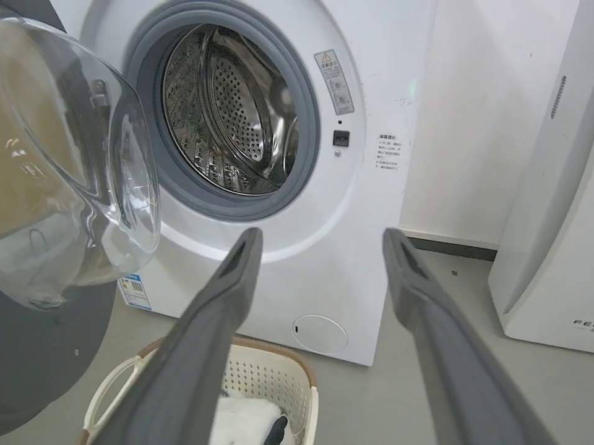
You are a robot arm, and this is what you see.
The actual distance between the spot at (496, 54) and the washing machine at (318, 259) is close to 26.3 inches.
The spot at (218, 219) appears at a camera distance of 22.6 inches.
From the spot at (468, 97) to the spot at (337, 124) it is 21.4 inches.
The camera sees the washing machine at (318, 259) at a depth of 20.4 inches.
